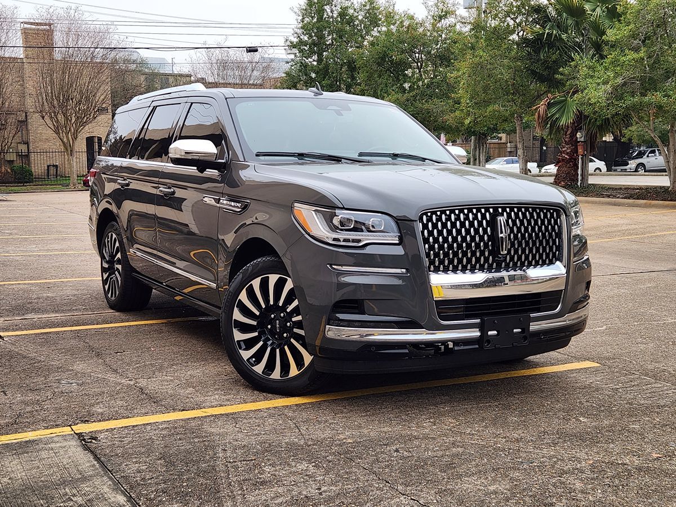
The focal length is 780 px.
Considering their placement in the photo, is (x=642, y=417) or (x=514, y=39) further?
(x=514, y=39)

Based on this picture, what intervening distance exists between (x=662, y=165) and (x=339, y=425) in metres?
52.4

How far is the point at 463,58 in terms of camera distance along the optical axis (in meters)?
30.7

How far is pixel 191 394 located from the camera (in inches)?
192

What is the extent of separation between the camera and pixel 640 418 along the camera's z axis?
175 inches

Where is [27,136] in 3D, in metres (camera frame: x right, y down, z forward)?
(-17.69, -6.69, 44.25)

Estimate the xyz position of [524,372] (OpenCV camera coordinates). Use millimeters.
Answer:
(1316, 840, 5477)

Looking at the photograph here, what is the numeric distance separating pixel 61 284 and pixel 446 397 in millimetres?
5781

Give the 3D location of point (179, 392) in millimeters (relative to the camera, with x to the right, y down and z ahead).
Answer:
(-1004, 880, 4922)

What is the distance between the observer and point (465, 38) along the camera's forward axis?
30234 mm

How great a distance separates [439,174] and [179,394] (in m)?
2.15

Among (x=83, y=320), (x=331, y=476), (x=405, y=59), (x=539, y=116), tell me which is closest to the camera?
(x=331, y=476)

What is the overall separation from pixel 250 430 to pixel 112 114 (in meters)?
47.5

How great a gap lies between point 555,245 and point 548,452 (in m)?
1.34

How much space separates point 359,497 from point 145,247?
3841 millimetres

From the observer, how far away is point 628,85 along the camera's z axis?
21.1 m

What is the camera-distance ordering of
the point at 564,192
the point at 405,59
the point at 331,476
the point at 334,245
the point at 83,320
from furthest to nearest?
the point at 405,59 > the point at 83,320 > the point at 564,192 > the point at 334,245 > the point at 331,476

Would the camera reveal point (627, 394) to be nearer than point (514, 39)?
Yes

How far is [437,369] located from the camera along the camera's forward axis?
14.6 feet

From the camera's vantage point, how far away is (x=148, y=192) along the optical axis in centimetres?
646

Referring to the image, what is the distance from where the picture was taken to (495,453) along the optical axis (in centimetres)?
388

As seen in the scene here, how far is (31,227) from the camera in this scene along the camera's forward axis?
16.8 metres

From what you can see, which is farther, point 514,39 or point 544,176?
point 544,176
